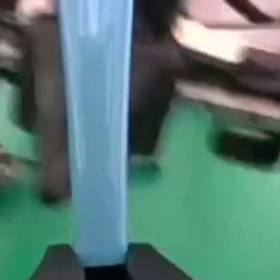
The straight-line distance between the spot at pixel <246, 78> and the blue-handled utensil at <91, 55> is one hundred eighty-six millimetres.
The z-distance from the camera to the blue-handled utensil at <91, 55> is ninety-eight millimetres.
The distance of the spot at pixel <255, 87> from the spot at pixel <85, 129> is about one hundred ninety millimetres.
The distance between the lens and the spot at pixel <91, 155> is ninety-eight millimetres.
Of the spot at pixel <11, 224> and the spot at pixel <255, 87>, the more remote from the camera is the spot at pixel <11, 224>.
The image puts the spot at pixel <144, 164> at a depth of five hundred thirty-two millimetres.
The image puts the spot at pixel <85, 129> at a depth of ninety-eight millimetres.
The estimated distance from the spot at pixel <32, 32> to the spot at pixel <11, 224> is one hundred ninety-five millimetres.
